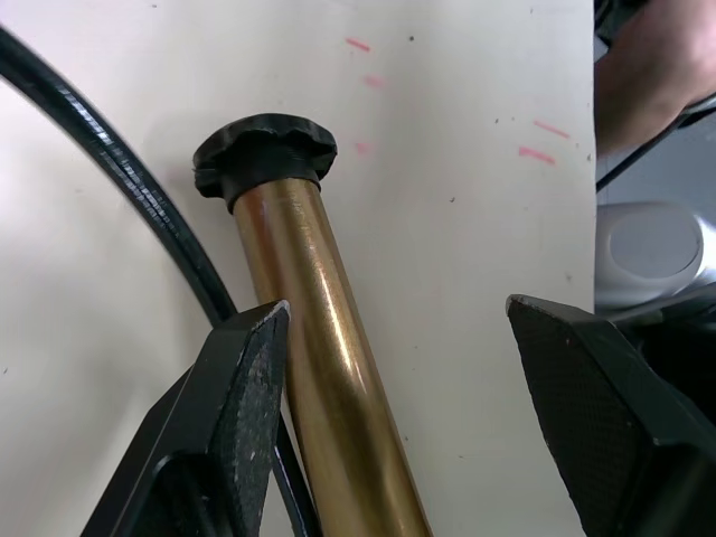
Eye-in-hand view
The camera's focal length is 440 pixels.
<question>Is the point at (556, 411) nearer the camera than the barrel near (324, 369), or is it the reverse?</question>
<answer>point at (556, 411)</answer>
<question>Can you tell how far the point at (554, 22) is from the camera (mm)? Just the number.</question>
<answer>230</answer>
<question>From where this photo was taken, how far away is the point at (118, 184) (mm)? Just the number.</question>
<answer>94</answer>
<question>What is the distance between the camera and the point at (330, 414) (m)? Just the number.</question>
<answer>0.108</answer>
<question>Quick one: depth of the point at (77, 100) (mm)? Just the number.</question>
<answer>88</answer>
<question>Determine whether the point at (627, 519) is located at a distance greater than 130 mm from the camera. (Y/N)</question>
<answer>N</answer>
